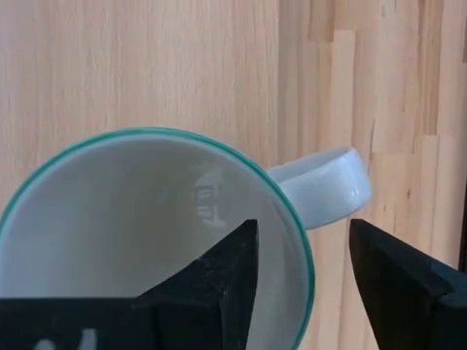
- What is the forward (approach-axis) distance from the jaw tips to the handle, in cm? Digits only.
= 2
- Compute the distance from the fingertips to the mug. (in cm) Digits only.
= 8
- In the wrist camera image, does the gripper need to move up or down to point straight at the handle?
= up
